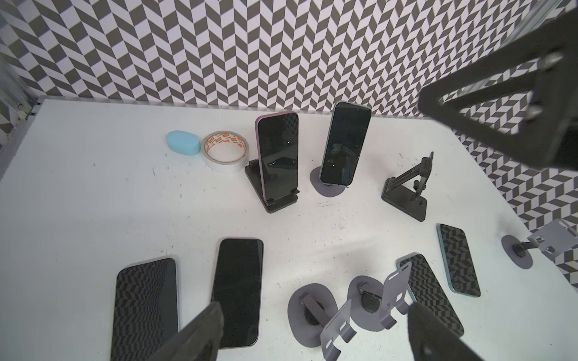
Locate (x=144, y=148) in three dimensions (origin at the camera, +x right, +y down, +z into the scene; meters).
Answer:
(-0.334, -0.090, 0.403)

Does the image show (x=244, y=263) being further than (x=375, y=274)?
No

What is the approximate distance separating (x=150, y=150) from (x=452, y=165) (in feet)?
2.645

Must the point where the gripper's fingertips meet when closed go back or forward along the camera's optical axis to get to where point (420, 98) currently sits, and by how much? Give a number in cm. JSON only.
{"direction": "forward", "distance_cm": 5.1}

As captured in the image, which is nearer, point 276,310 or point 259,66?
point 276,310

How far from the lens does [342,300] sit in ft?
1.147

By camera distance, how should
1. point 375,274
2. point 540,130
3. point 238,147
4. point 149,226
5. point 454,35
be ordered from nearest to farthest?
point 540,130 → point 149,226 → point 375,274 → point 238,147 → point 454,35

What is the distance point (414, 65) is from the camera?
1.938 ft

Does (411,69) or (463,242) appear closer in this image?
(463,242)

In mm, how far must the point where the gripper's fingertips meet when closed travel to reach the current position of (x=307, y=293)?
254

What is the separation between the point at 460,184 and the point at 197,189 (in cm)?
69.6

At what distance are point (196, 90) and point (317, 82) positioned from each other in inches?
12.39

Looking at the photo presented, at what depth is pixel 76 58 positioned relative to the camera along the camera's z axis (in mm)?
397

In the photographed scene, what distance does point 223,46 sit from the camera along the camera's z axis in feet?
1.444

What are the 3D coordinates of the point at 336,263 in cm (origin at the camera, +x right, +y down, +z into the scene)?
(4.8, 11.7, 38.1)

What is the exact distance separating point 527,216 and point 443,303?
1.651 feet

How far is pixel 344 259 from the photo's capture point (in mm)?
389

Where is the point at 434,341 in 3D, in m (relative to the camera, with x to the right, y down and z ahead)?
(0.042, 0.046, 0.069)

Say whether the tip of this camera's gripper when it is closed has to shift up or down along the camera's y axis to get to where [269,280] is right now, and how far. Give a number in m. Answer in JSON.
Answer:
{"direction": "down", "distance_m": 0.080}

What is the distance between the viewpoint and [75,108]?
409 mm

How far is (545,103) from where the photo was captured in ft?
0.309

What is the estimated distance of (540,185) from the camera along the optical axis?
1.946 ft

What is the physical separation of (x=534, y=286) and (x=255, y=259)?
644 mm

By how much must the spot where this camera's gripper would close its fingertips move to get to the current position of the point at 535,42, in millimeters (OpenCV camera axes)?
(109, -122, 4)

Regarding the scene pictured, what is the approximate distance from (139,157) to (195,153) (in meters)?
0.097

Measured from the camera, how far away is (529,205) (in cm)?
61.9

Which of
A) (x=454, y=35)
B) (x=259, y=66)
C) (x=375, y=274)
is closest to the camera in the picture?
(x=375, y=274)
